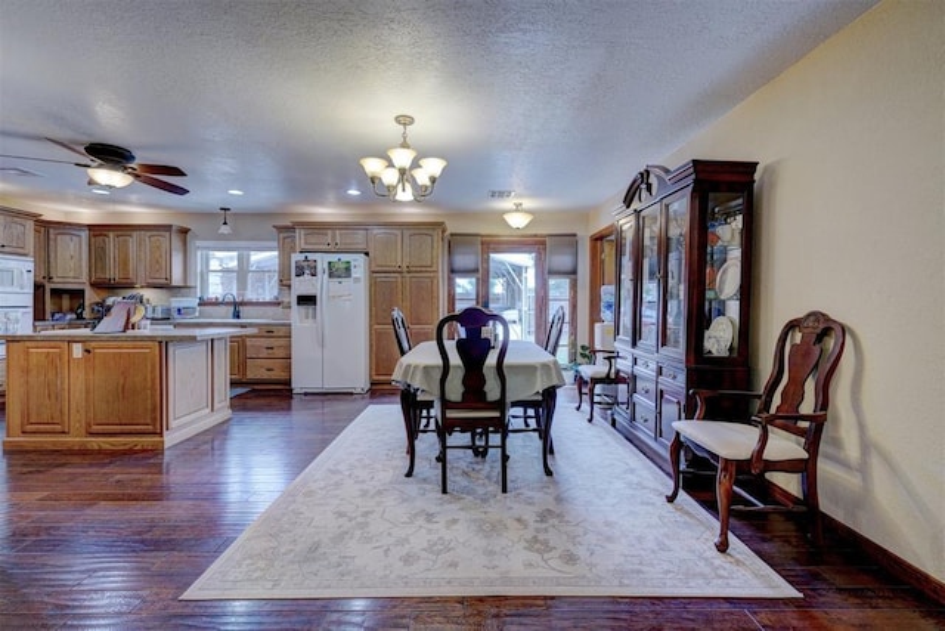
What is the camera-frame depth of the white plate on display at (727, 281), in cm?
286.5
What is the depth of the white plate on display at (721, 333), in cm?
287.7
